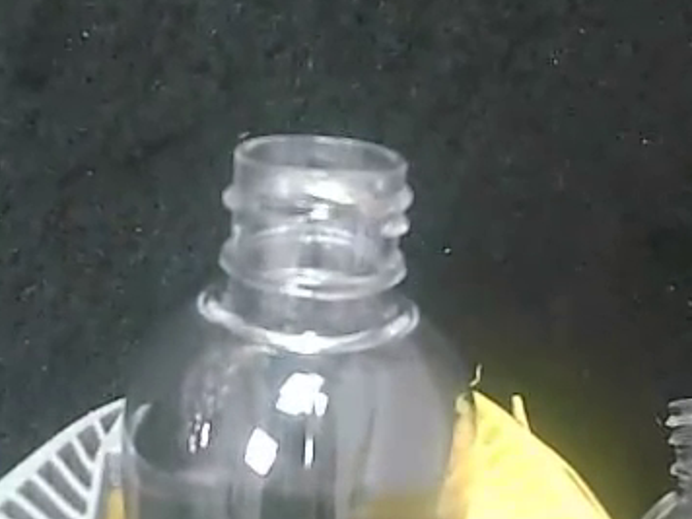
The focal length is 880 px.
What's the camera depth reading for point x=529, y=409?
I'd estimate 161 mm.

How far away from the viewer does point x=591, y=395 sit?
Estimated at 164 mm.

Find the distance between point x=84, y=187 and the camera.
It's 154 mm away.

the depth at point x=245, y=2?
165 mm.

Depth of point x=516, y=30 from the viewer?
Looks like 174 mm.

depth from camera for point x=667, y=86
The camera is 177 mm from point x=667, y=86.

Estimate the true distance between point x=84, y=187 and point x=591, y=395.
Best guess: 99 mm.

